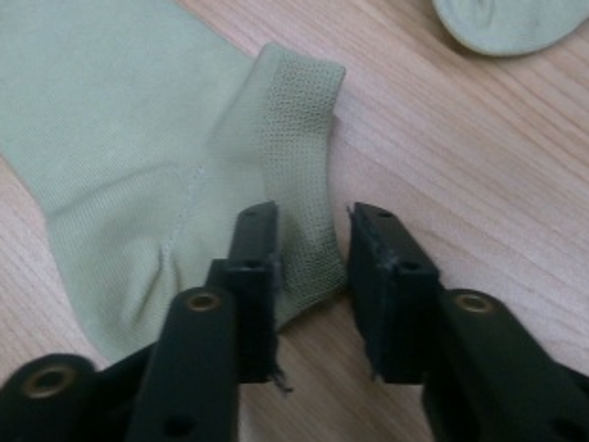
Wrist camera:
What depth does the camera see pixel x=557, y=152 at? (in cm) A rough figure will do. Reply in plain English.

From the lens, pixel x=557, y=152 is about 12 cm away.

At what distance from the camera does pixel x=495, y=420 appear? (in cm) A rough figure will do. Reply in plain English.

Pixel x=495, y=420 appears at a camera distance of 5 cm.

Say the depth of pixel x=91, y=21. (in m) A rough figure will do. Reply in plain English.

The camera sees pixel x=91, y=21 at a depth of 0.13 m.

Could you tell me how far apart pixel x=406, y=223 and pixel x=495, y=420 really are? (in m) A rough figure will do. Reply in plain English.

The segment joining pixel x=406, y=223 and pixel x=495, y=420 has a length of 0.07 m.

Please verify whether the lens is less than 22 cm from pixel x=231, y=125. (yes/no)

Yes.

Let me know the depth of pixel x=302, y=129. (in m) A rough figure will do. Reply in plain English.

Looking through the camera, pixel x=302, y=129 is about 0.12 m away.

